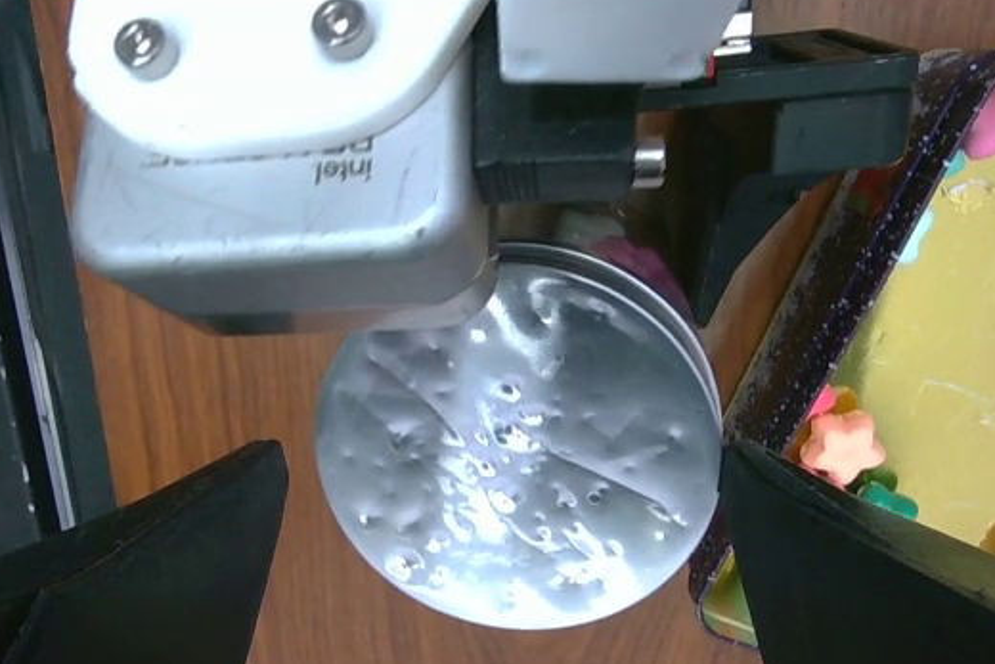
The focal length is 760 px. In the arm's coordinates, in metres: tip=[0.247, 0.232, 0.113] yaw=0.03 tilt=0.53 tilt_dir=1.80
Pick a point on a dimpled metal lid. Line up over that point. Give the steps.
Dimpled metal lid: at (521, 458)
Spot straight below the gripper: (500, 447)
Offset right in the picture ~ 0.004 m
Offset up in the picture ~ -0.002 m
Picture right, in the arm's axes = (cos(yaw), sin(yaw)) = (cos(0.03), sin(0.03)) = (1.000, 0.030)
Picture up, in the arm's axes = (-sin(yaw), cos(yaw)) = (-0.030, 1.000)
Move = offset right * picture right + offset up * picture up = 0.004 * (1.000, 0.030) + (-0.002) * (-0.030, 1.000) = (0.004, -0.002) m
New position = tip + move = (0.247, 0.232) + (0.004, -0.002) = (0.251, 0.230) m
Distance to move = sqrt(0.004**2 + (-0.002)**2) = 0.004 m
Lined up before the move (within 0.02 m)? 0.004 < 0.02, so yes
